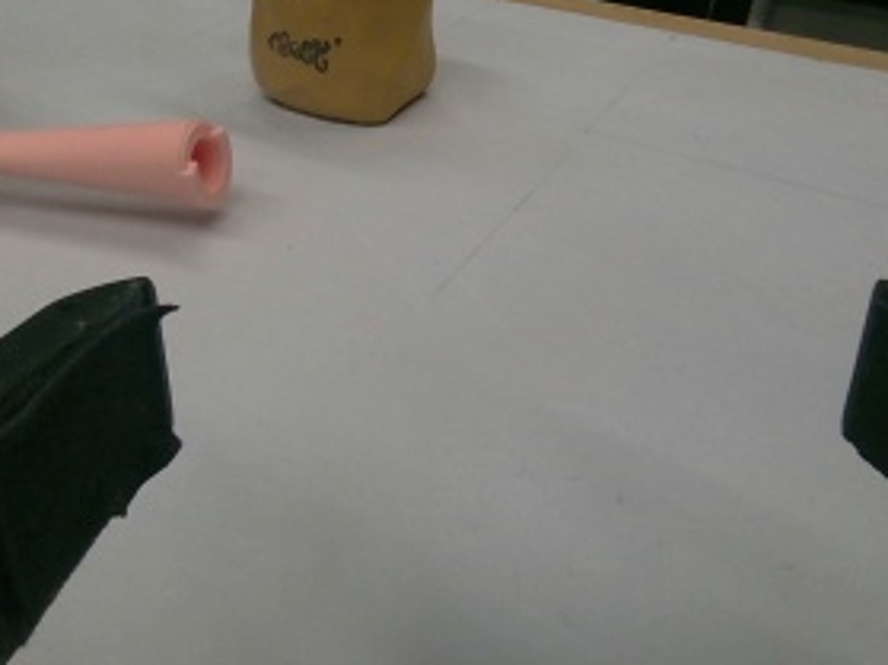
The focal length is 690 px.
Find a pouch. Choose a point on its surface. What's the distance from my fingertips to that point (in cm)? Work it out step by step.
Where the fingertips would meet: pixel (502, 323), depth ≈ 11.2 cm
Pouch: pixel (342, 11), depth ≈ 27.7 cm
Ahead = object depth − fingertip depth = 27.7 − 11.2 = 16.5 cm
Right of the fingertips ≈ -5.1 cm
Down from the fingertips ≈ -11.6 cm
Straight-line distance = √(ahead² + right² + down²) = √(16.5² + (-5.1)² + (-11.6)²) = 20.8 cm
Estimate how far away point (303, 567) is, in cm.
14.7
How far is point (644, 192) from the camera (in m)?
0.268
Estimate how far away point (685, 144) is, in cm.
29.9
